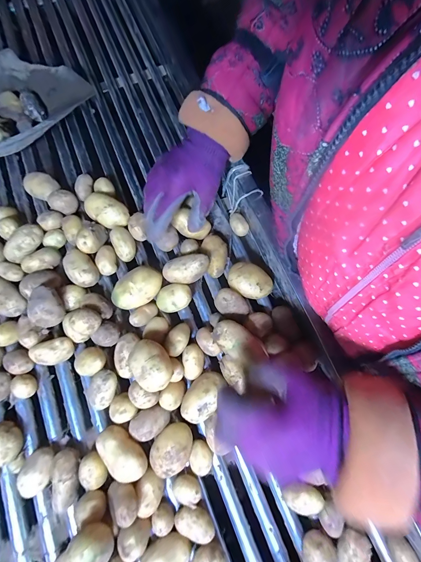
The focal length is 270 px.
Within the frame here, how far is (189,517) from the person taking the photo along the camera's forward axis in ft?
1.08

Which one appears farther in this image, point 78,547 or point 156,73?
point 156,73

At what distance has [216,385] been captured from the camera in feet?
1.17

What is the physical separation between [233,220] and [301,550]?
0.43m

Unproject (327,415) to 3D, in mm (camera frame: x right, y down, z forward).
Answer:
(92, 105, 214)

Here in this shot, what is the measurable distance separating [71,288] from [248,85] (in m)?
0.35

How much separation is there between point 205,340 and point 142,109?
0.46 metres

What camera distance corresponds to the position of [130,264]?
1.439 ft

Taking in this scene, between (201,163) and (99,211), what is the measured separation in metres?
0.18

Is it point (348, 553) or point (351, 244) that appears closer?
point (351, 244)

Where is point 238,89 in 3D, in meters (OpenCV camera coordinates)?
(0.033, -0.225, 0.316)

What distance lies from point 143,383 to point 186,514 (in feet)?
0.54

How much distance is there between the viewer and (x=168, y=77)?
581mm

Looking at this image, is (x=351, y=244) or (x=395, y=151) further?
(x=351, y=244)

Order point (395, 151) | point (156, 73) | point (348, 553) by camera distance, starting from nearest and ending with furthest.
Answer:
point (395, 151) → point (348, 553) → point (156, 73)

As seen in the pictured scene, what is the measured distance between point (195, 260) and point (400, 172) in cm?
26.2

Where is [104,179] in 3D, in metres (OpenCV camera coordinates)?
(-0.173, -0.168, 0.453)

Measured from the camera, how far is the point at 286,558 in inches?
13.20

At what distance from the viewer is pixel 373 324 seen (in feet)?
0.77

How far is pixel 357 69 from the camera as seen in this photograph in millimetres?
137

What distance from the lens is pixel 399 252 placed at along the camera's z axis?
177 millimetres

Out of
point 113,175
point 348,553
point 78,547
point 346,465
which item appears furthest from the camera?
point 113,175

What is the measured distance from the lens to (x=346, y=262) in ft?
0.71
